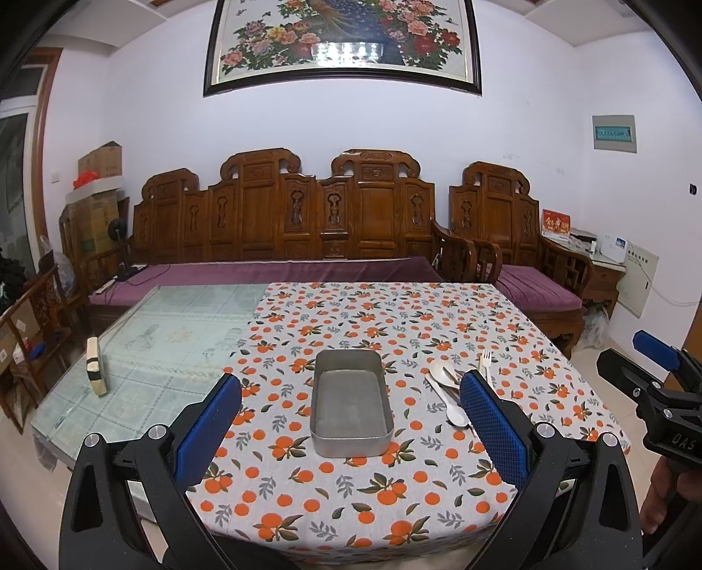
Please tell me the depth of the surface at (466,441) as seen from the camera.
1. 0.188 meters
2. 0.369 meters

2

How far apart, point to point, are the surface at (466,441) and the surface at (349,316)?
1. 0.254 meters
2. 0.456 meters

2

Which of these is closer to the viewer: the surface at (183,261) or the surface at (519,395)?
1. the surface at (183,261)
2. the surface at (519,395)

2

Can you tell how far the surface at (313,288) is from the camera?
1. 0.637 meters
2. 1.268 meters
3. 0.899 meters

3

How far does the camera sit from the surface at (349,316)?
1. 1.285 meters
2. 0.425 meters
3. 0.739 meters
4. 2.236 meters

3

distance from camera to the surface at (385,164)?
1. 0.314 meters
2. 0.670 meters
3. 1.432 meters
4. 0.147 meters

3

What's the depth of the surface at (379,215) in this frame?
1. 0.809 meters
2. 2.807 meters
3. 5.229 meters
4. 1.507 meters

4

